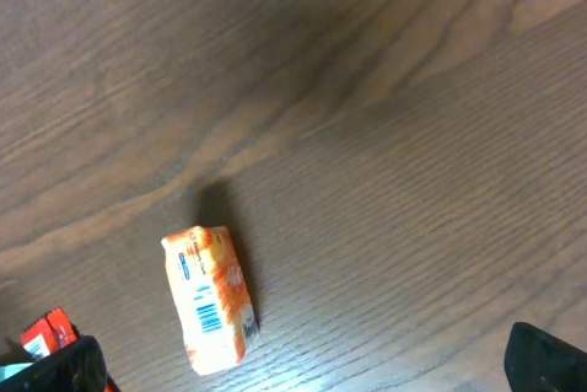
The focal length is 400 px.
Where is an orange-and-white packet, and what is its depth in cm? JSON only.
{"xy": [210, 295], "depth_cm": 20.5}
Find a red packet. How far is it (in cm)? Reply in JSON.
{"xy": [49, 336], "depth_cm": 26.7}
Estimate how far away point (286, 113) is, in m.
0.258
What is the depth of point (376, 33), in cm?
25.4
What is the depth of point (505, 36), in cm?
24.7
